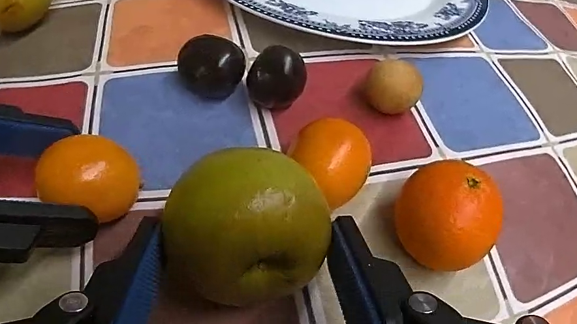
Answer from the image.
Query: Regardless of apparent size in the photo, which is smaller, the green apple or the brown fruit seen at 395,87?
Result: the brown fruit
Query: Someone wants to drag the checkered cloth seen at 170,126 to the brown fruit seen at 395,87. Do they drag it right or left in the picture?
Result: right
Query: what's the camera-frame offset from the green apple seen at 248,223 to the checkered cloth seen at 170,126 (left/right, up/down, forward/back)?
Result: left: 34 millimeters, up: 22 millimeters, forward: 76 millimeters
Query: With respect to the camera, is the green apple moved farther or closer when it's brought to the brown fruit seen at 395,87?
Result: farther
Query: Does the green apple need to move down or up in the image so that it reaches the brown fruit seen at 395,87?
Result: up
